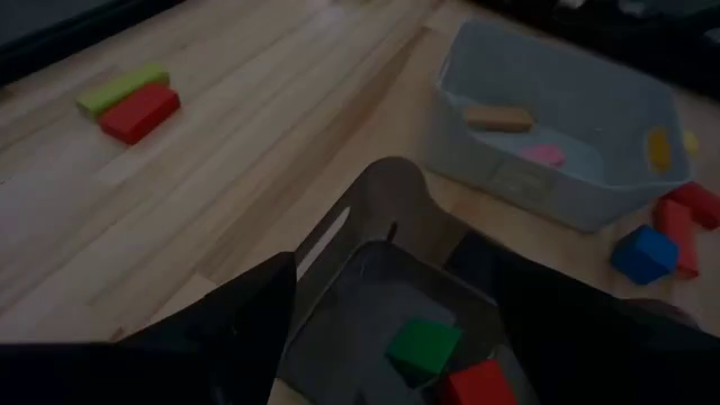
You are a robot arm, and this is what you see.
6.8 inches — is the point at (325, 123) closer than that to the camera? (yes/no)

No.

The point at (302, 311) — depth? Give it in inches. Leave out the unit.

9.2

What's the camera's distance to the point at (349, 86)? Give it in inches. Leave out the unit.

15.1

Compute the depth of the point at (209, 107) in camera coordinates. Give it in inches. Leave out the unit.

13.2

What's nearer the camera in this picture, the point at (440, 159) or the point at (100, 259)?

point at (100, 259)

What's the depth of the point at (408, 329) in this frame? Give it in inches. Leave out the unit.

9.0

